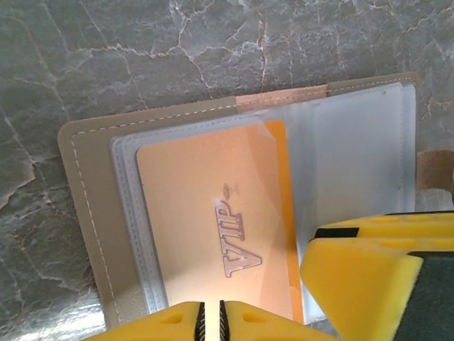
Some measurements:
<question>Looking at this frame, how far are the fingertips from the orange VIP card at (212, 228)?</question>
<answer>~3.3 cm</answer>
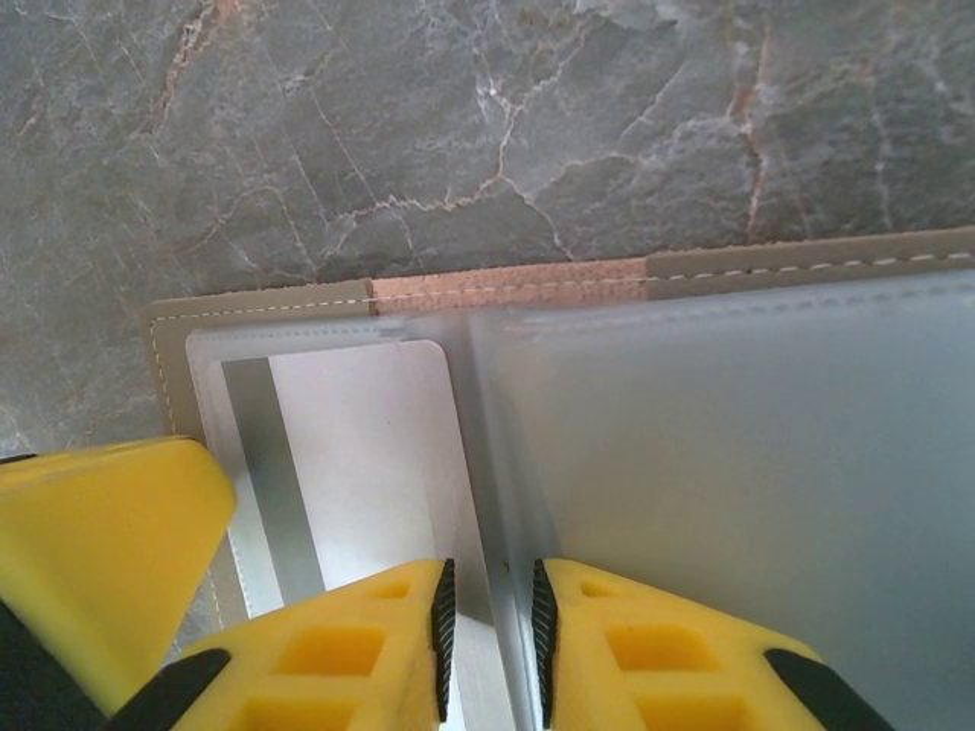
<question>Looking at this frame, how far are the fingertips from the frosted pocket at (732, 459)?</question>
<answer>~4.2 cm</answer>
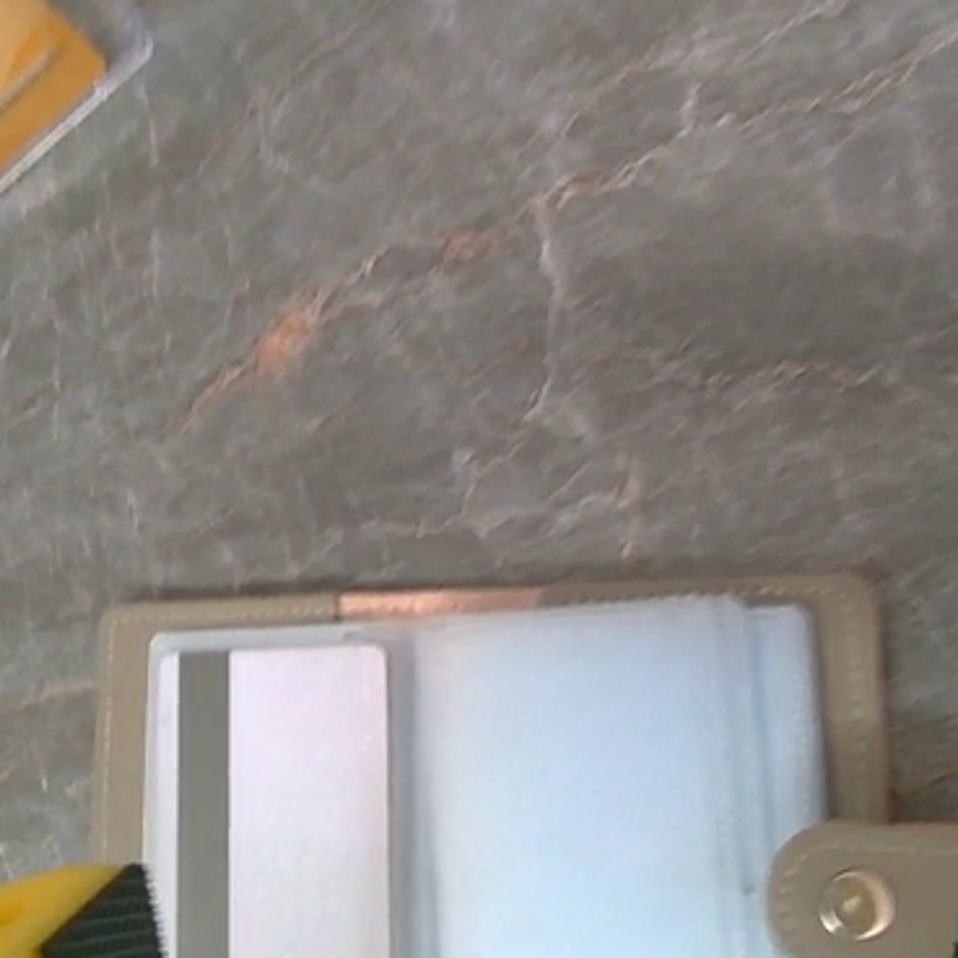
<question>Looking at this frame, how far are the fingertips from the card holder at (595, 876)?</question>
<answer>~8.3 cm</answer>
